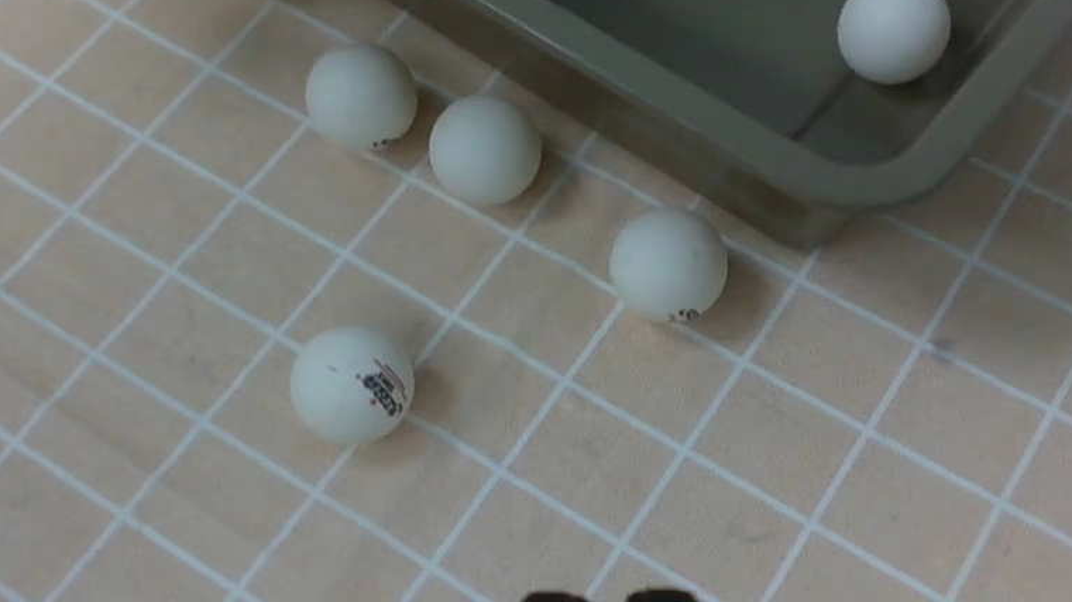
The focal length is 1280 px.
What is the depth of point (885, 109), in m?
0.482
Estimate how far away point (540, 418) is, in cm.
43.2
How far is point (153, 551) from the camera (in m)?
0.414
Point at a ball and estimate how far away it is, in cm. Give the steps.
Location: (667, 262)
Edges: (610, 265), (727, 265)
Size in pixels = 727 - 610 = 117 px
Physical size ≈ 3.9 cm
Depth = focal length * physical size / size in pixels = 1280 * 3.9 / 117 = 42.7 cm
